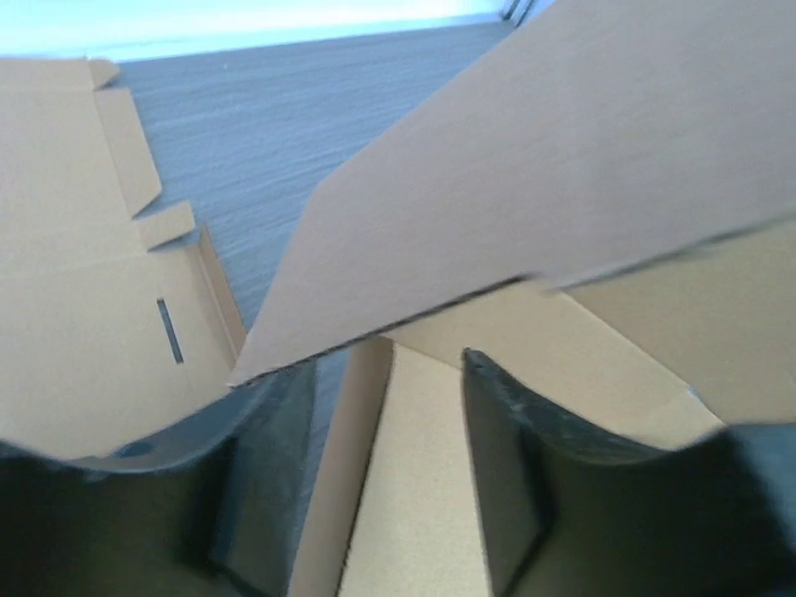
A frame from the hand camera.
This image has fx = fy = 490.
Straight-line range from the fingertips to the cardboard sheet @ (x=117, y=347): 234 mm.
